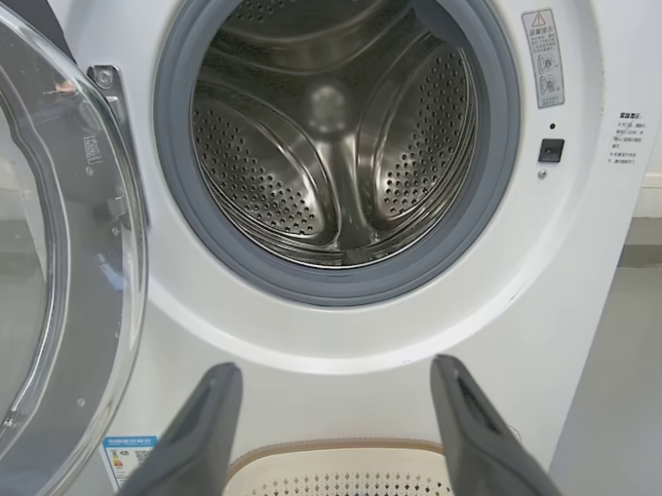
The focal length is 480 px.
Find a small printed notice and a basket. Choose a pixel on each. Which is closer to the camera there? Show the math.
Small printed notice: pixel (629, 126), depth ≈ 42.4 cm
Basket: pixel (299, 476), depth ≈ 55.4 cm
Comparison: 42.4 < 55.4
Closer to the camera: small printed notice
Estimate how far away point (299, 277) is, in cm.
49.3
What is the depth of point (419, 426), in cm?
57.8
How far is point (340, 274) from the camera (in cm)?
50.7
